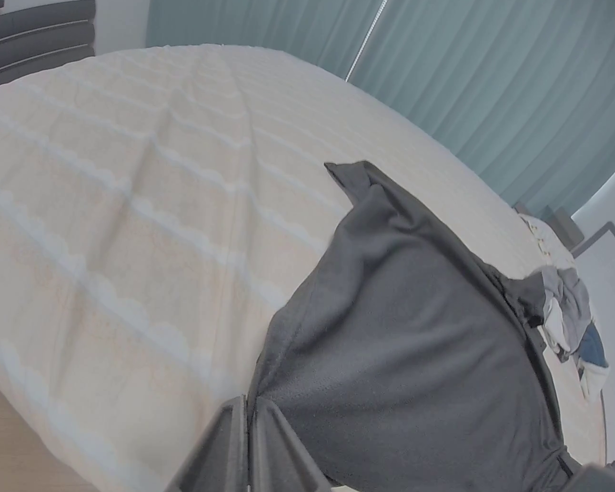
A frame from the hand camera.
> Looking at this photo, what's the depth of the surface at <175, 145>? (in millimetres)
234 millimetres.
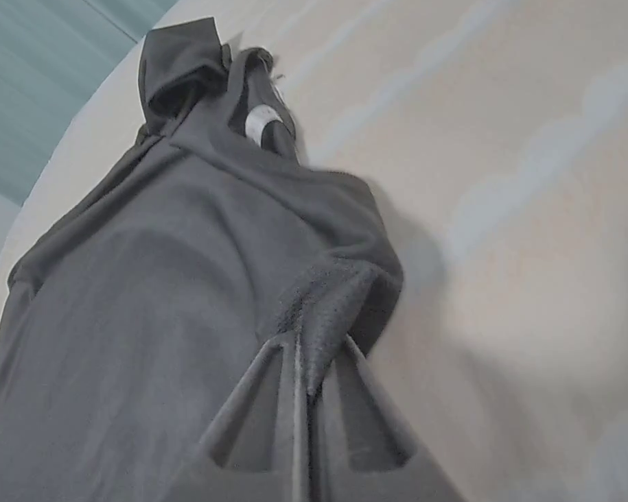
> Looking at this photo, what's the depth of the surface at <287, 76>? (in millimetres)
211 millimetres.
